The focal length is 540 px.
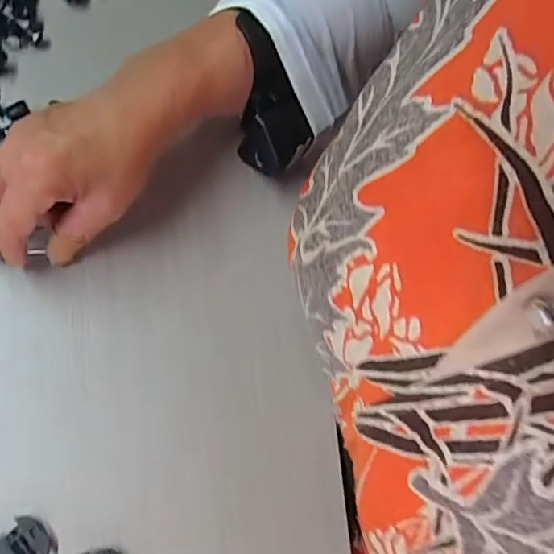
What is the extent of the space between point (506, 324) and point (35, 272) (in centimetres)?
26.3

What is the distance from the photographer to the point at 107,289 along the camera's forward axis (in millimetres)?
336

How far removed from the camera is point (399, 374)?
234mm

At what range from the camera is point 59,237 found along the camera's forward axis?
310mm

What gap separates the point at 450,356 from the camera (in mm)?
212

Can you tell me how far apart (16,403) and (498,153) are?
0.27 meters

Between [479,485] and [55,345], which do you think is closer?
[479,485]

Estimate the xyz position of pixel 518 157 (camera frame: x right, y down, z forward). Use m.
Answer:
(0.075, -0.036, 0.204)

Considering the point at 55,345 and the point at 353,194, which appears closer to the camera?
the point at 353,194

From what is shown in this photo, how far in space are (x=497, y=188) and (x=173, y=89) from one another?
0.602 ft

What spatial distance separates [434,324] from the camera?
0.22m

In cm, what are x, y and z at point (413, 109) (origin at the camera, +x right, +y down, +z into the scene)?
(5.0, -6.3, 24.3)

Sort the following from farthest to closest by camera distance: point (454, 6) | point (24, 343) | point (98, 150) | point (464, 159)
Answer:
point (24, 343) → point (98, 150) → point (454, 6) → point (464, 159)

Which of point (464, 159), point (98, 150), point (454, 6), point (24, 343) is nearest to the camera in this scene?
point (464, 159)

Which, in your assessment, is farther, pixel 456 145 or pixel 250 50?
pixel 250 50

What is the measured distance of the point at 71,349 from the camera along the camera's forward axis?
321mm

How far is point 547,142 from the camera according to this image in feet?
0.65

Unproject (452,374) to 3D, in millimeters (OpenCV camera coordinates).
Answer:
(62, 38, 212)

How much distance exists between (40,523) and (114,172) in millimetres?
197

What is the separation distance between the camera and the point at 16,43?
0.39 m

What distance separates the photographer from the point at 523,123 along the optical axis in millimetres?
202

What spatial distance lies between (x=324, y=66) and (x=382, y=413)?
219mm

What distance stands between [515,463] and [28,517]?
237mm
